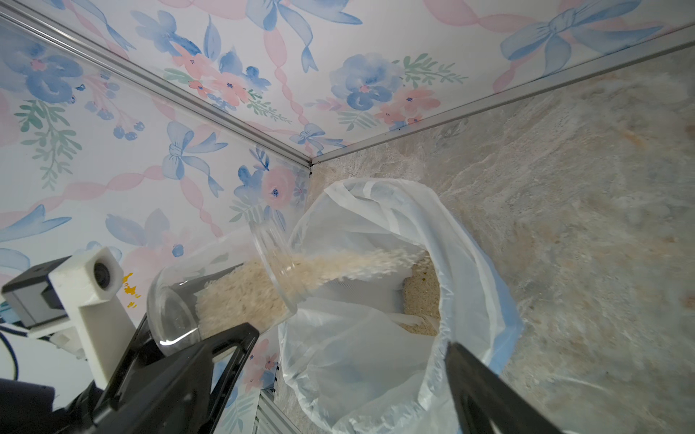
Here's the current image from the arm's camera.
**Is the bin seen at column 462, row 241 beyond where the jaws end up after a 20 centimetres advance along their pointing direction? Answer in JSON.**
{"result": false}

**how far sideways is the bin seen at column 462, row 241 from the tool tip
Report lengths in centimetres. Roughly is fine. Answer in JSON. Count right as positive.**
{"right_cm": 12}

